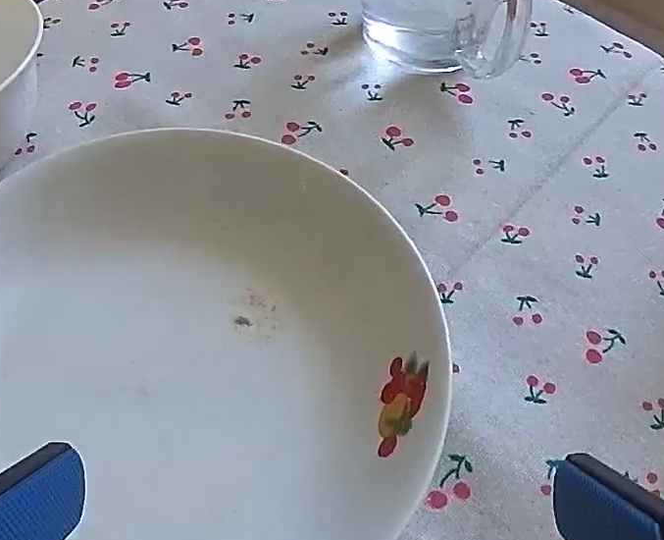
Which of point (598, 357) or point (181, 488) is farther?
point (598, 357)

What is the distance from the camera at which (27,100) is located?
276 mm

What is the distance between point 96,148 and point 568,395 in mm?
187

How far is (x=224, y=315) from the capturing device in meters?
0.253

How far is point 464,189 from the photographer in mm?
290

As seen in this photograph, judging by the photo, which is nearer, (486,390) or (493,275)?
(486,390)

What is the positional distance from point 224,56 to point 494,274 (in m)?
0.170

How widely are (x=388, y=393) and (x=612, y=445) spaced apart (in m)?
0.080

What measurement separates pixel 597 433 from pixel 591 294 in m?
0.057

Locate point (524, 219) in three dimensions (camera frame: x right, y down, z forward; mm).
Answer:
(76, -20, 282)

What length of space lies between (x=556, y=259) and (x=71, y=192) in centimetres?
18.2

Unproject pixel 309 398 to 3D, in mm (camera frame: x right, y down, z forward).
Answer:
(-7, 41, 235)

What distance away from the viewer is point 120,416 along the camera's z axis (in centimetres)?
22.8

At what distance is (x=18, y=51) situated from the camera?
279mm

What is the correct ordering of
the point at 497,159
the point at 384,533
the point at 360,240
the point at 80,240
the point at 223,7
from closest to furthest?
the point at 384,533 < the point at 360,240 < the point at 80,240 < the point at 497,159 < the point at 223,7

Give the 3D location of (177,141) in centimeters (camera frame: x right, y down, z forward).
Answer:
(-5.5, -4.6, 25.4)

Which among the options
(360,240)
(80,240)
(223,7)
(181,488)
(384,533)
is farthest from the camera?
(223,7)

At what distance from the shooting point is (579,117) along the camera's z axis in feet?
1.044

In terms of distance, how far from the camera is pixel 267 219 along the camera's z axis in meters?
0.252

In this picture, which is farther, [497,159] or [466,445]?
[497,159]

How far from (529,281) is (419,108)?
3.97 inches

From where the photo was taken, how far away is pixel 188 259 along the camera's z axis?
260mm

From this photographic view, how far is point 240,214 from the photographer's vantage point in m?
0.255
